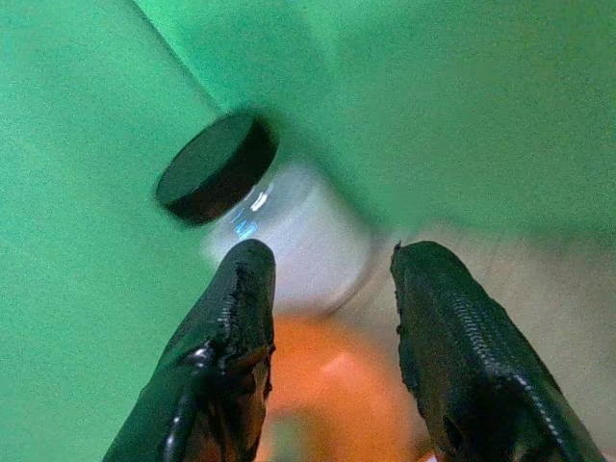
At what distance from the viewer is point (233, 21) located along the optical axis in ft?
0.78

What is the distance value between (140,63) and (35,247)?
16.6 cm

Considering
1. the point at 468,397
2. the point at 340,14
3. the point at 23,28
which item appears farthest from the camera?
the point at 23,28

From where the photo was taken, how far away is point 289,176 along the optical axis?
12.25 inches

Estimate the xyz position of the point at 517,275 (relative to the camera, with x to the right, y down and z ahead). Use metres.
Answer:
(0.137, 0.032, 0.256)

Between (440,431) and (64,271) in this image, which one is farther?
(64,271)

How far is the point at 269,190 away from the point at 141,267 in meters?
0.14

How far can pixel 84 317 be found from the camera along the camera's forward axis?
32.7 cm

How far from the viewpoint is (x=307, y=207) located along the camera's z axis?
30.5cm

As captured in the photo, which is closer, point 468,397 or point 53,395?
point 468,397

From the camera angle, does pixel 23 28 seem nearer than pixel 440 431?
No

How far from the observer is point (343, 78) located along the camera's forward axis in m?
0.22

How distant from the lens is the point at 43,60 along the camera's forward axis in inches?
11.14

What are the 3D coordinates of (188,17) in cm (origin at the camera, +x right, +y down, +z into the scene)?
(-8.0, -13.8, 25.7)

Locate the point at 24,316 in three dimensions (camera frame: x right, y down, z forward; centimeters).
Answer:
(-22.2, 7.0, 30.3)

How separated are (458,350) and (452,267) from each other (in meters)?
0.02

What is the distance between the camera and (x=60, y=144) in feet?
0.97

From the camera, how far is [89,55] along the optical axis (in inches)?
11.69

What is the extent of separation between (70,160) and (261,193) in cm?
15.4

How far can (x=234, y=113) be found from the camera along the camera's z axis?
314 millimetres

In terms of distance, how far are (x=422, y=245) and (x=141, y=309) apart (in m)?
0.32

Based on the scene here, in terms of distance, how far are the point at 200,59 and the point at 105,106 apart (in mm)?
91

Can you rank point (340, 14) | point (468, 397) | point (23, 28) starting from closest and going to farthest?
point (468, 397)
point (340, 14)
point (23, 28)
